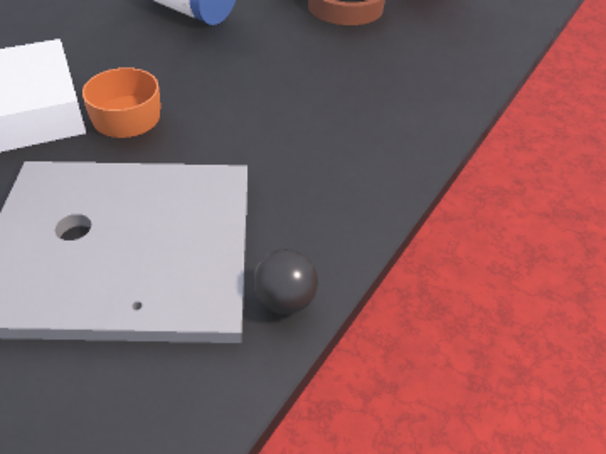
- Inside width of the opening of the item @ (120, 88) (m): 0.065
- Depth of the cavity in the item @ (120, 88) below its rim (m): 0.030
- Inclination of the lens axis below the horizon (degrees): 48
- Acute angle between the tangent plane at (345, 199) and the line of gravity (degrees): 90
